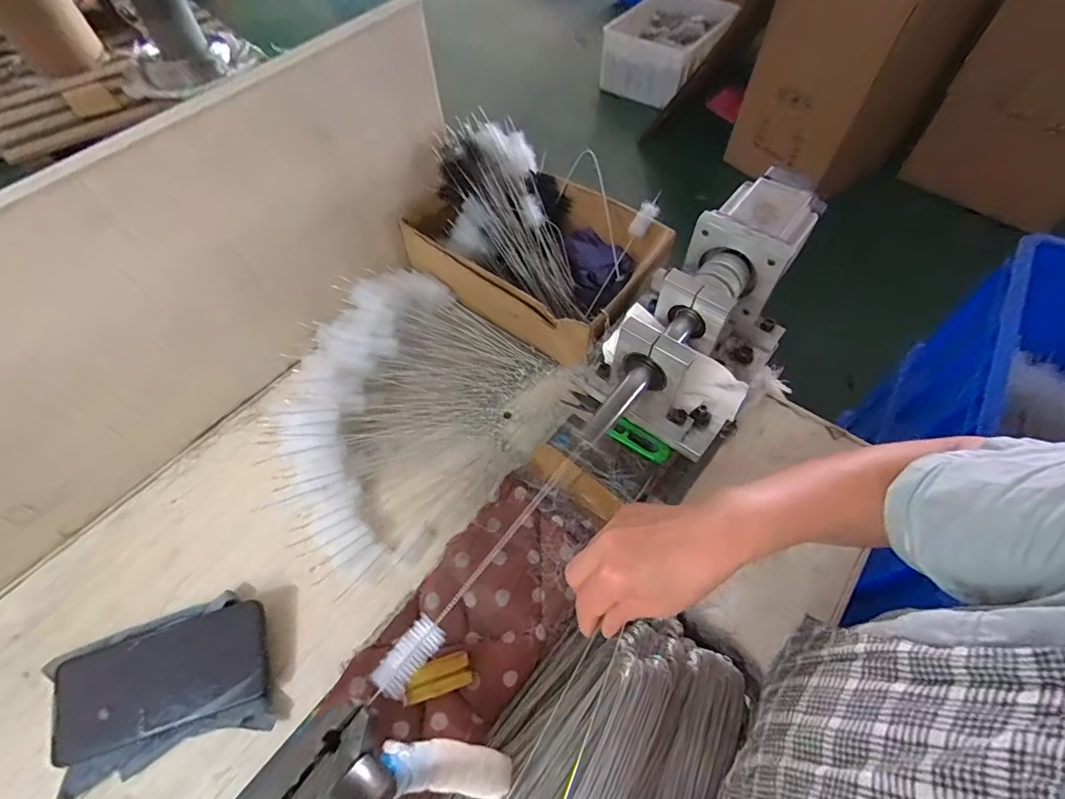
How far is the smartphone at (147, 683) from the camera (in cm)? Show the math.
Opposite edges: (53, 716), (267, 645)
Actual size parallel to the image plane ≈ 18.4 cm
Apparent size = √((267 − 53)² + (716 − 645)²) = 225 px
Focal length ≈ 490 px
Distance = focal length × actual size / apparent size = 490 × 18.4 / 225 = 40.1 cm
